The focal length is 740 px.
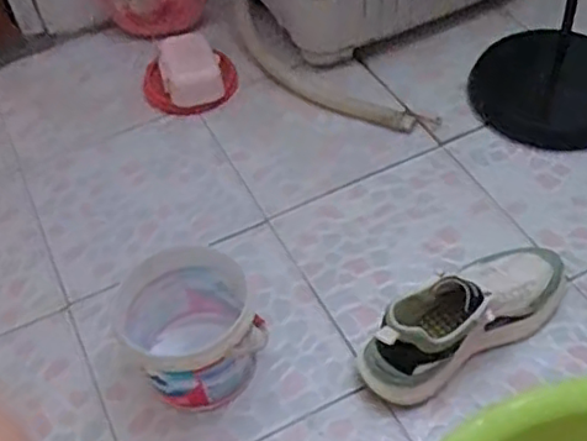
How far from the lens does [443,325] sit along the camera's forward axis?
32.07 inches

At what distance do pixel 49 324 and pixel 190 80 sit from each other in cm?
44.3

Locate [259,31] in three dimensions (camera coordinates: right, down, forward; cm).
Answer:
(-5.8, -32.4, 126.9)

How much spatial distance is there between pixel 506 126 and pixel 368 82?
239 millimetres

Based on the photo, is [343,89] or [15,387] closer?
[15,387]

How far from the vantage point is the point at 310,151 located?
3.679 ft

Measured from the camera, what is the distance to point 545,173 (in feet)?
3.441

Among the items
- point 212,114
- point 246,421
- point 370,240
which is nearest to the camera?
point 246,421

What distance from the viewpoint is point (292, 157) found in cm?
111.3

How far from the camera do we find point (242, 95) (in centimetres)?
118.8

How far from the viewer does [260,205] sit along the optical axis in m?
1.043

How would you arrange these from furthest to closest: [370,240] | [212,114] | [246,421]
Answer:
[212,114] → [370,240] → [246,421]

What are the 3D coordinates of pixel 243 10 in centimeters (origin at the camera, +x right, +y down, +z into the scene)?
(-8.7, -36.4, 128.5)

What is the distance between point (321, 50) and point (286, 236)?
37.8cm

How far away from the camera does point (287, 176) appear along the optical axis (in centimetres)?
108.4

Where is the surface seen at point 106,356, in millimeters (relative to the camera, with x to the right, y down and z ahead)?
(-226, 164, 906)

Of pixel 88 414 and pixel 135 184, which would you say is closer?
pixel 88 414

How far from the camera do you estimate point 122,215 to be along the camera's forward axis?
1.027 metres

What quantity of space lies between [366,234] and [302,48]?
391mm

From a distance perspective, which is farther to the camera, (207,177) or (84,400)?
(207,177)

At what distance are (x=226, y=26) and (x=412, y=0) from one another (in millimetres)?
322

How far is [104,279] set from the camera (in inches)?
38.10

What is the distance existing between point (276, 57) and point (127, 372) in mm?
600
